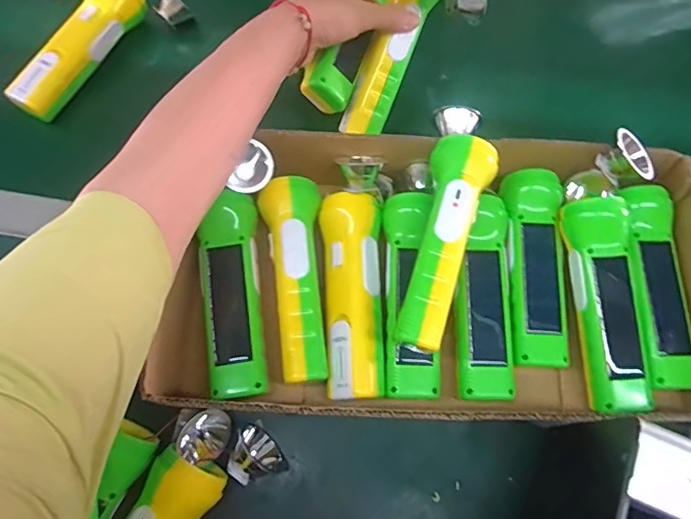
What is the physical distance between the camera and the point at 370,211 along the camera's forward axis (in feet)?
1.36

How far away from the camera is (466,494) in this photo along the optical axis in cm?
37.7

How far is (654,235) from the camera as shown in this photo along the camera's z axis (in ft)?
1.31

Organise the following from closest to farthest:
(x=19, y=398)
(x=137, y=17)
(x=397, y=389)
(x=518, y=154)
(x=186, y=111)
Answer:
(x=19, y=398)
(x=186, y=111)
(x=397, y=389)
(x=518, y=154)
(x=137, y=17)

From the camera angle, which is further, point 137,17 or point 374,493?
point 137,17

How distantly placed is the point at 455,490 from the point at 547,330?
0.14m

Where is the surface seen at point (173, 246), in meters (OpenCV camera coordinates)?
(-0.111, -0.008, 0.332)

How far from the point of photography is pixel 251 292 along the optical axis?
15.52 inches

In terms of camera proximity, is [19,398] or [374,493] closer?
[19,398]

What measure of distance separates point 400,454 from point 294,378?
0.11 meters

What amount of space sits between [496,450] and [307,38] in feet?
1.17

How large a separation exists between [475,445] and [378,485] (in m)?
0.08

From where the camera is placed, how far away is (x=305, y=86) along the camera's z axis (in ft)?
1.49

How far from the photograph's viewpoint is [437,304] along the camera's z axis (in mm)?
347

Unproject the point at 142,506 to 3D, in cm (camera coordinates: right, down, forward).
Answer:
(-13.6, 16.6, 34.5)

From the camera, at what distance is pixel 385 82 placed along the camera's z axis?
457 millimetres

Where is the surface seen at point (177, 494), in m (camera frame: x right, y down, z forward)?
(-0.113, 0.158, 0.344)

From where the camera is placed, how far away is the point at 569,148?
1.339 feet

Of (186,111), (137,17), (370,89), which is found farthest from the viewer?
(137,17)

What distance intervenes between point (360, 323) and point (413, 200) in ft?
0.37

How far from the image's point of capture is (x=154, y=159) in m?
0.31

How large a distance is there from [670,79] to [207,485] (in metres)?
0.92

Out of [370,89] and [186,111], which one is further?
[370,89]
